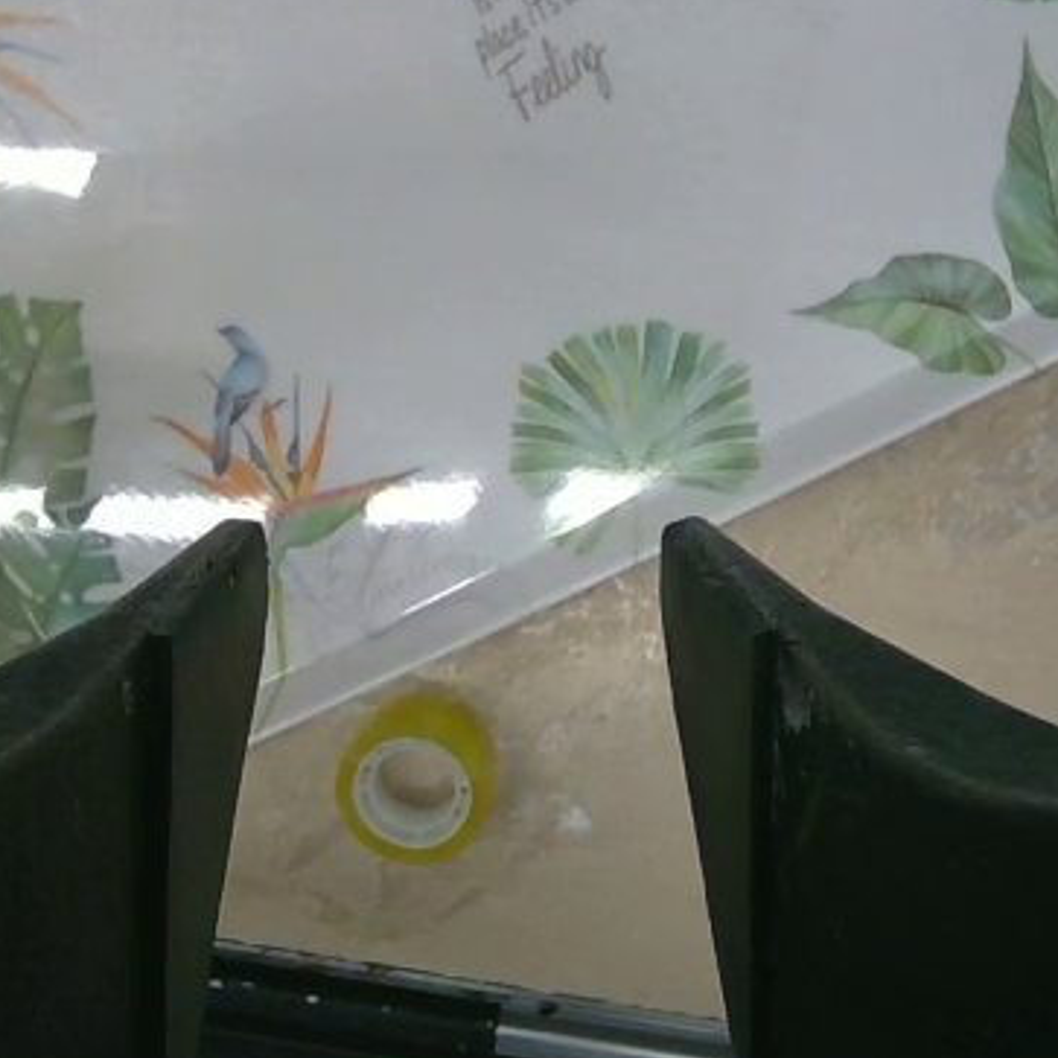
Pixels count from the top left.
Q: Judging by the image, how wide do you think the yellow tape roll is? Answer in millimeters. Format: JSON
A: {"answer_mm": 45}
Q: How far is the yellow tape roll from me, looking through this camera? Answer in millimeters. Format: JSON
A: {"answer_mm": 340}
